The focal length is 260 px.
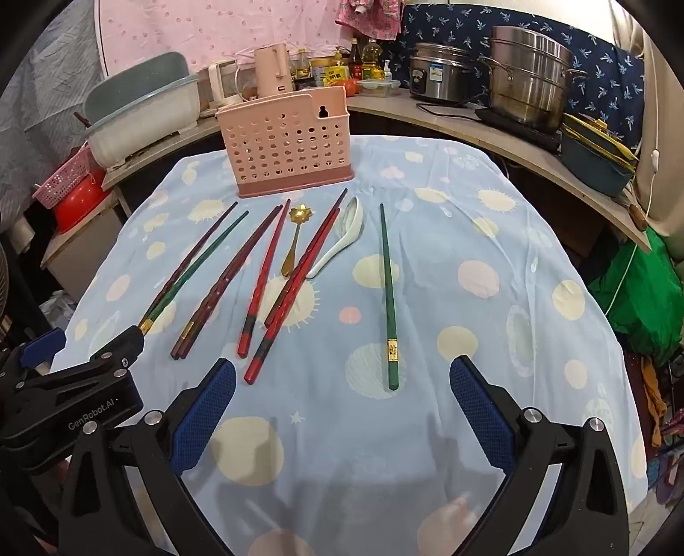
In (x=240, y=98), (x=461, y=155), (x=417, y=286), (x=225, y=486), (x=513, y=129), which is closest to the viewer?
(x=225, y=486)

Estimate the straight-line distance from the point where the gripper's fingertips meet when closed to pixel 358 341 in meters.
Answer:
0.081

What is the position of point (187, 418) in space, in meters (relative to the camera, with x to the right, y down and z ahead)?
(-0.048, 0.040, 0.064)

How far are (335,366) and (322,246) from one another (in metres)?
0.141

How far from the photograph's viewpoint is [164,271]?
0.279 m

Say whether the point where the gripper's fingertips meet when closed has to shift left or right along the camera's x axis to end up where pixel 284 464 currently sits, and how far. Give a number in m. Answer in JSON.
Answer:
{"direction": "left", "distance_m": 0.040}

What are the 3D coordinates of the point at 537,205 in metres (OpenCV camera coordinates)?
(0.528, -0.226, 0.557)

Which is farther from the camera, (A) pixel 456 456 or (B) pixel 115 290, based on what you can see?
(B) pixel 115 290

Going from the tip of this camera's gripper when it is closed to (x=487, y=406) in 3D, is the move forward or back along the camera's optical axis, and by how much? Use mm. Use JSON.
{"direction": "back", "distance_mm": 58}

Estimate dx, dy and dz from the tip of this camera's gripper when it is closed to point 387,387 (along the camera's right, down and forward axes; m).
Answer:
(0.030, 0.035, 0.051)

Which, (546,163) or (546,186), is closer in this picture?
(546,163)

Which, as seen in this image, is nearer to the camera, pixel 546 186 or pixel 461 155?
pixel 461 155

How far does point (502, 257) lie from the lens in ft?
0.839

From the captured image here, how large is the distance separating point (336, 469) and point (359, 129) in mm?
1033

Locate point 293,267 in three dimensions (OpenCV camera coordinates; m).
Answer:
(-0.051, -0.020, 0.267)

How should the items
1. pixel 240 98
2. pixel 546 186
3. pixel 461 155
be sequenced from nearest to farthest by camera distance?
pixel 461 155 → pixel 546 186 → pixel 240 98

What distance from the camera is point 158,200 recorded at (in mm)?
411

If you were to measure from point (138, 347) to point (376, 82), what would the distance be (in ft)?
3.588

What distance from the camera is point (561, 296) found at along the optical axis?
214 millimetres

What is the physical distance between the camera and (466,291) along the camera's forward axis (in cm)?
23.4

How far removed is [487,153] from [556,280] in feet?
1.428

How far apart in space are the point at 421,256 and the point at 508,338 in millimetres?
121

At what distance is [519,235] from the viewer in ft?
0.902

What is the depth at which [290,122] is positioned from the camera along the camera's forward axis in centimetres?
30.3

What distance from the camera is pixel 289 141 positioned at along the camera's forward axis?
0.324 meters

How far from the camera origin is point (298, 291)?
9.75 inches

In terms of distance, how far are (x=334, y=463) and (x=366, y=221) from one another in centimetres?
26.1
